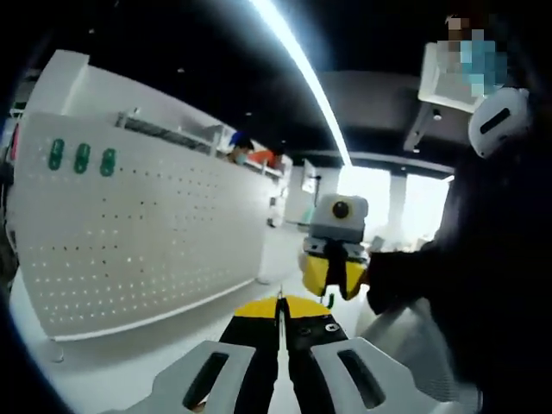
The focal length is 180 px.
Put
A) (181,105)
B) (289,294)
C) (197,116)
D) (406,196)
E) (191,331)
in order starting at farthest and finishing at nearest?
(406,196) > (197,116) > (181,105) > (289,294) > (191,331)

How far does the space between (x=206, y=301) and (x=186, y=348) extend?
187mm

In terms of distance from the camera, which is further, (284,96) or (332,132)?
(332,132)

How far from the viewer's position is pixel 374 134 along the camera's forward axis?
356.7 cm

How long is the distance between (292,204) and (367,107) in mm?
3394

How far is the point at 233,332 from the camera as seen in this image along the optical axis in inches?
2.54

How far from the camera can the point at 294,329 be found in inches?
2.69

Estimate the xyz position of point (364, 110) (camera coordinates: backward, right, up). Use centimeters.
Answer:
(-279.5, 160.5, 186.5)

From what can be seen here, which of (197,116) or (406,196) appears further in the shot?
(406,196)

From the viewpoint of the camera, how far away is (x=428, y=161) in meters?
3.69

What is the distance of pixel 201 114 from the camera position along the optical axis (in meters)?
2.74

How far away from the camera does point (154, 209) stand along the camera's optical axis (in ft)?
0.92

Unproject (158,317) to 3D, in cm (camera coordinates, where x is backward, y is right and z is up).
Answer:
(-28.6, -26.4, -23.5)

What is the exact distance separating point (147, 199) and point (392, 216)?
5.45 metres

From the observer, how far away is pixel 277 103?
2.93m

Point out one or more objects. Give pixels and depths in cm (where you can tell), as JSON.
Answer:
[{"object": "white tabletop", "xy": [128, 354]}, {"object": "white pegboard mounting plate", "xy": [154, 249], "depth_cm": 28.7}]

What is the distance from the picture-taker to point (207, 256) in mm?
420

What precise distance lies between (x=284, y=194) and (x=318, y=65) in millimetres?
3559
